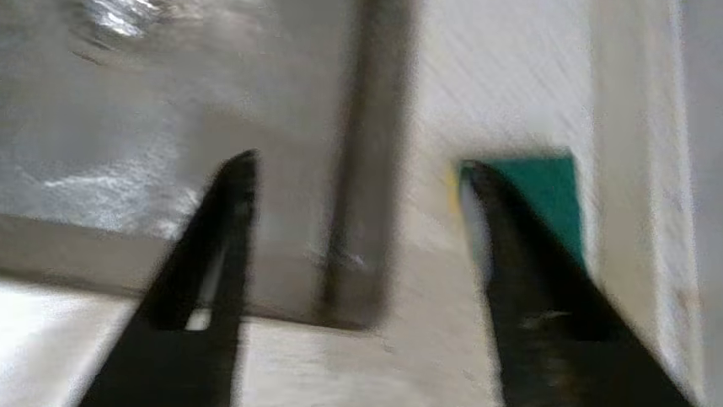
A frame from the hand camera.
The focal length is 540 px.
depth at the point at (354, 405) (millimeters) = 236
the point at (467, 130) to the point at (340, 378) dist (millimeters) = 139
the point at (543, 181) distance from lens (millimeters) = 268
